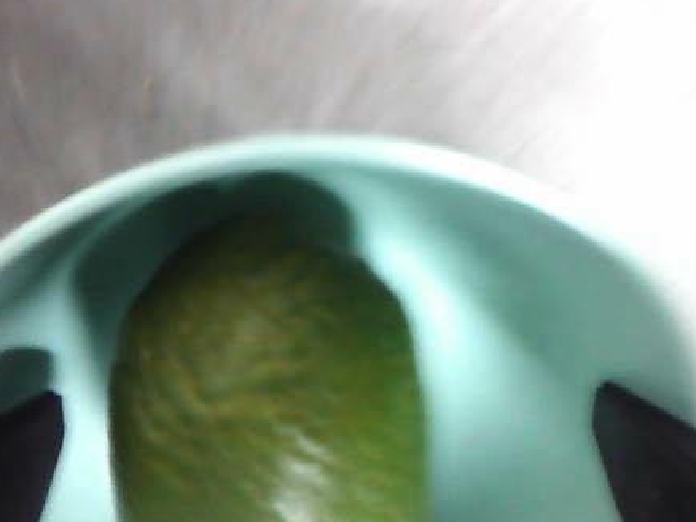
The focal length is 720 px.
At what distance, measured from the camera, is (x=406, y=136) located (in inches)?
6.05

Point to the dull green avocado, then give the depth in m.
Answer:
(269, 441), 0.106 m

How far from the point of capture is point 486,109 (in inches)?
6.10

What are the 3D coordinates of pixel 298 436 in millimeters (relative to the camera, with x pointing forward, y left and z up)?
(107, 7, -26)

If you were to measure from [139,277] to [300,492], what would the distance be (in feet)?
0.185

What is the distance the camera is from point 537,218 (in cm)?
14.0

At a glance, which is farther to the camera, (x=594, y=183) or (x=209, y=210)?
(x=594, y=183)

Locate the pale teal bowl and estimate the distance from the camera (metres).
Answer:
[512,330], 0.148 metres

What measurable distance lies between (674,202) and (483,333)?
5.9 cm

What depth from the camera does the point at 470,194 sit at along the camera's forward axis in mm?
140

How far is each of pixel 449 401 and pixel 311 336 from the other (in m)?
0.055

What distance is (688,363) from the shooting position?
14.8 centimetres

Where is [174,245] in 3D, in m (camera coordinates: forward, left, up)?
(0.138, 0.033, 0.003)

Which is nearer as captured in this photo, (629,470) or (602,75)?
(629,470)

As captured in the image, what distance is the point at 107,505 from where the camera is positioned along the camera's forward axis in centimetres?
15.5

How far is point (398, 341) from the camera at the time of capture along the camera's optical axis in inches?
4.76

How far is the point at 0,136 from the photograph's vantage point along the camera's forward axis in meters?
0.139
